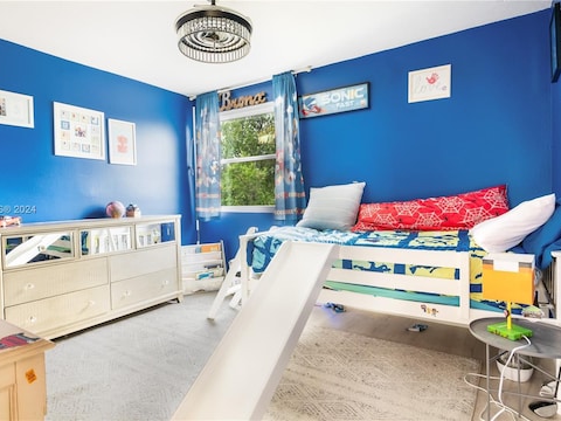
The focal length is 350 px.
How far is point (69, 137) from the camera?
3042 mm

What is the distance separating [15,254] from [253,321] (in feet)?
5.76

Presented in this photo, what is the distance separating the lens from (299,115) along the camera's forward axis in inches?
143

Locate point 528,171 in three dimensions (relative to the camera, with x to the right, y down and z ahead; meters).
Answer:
(1.85, -0.29, 2.76)

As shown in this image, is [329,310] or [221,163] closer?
[329,310]

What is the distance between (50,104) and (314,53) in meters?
2.33

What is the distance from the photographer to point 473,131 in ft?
9.55

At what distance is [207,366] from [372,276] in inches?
41.5

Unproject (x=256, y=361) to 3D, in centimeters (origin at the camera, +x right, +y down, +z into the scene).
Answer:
(-11, 68, 159)

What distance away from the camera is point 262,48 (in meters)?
2.99

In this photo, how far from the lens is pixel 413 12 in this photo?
253 centimetres

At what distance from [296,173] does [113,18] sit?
200 cm

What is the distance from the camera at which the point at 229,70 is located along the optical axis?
346 cm

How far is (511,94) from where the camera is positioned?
2775 millimetres

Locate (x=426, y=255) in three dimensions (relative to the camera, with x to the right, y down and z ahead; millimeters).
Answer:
(782, 243, 1956)

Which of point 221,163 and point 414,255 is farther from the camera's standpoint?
point 221,163

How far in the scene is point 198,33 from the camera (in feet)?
6.32

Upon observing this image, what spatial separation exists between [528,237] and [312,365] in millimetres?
1377

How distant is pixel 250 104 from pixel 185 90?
0.83m

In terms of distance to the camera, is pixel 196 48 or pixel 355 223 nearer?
pixel 196 48

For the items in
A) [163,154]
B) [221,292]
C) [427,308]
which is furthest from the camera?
[163,154]

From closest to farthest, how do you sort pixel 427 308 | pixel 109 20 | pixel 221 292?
pixel 427 308 < pixel 109 20 < pixel 221 292

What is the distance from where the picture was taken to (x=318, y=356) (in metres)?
2.26
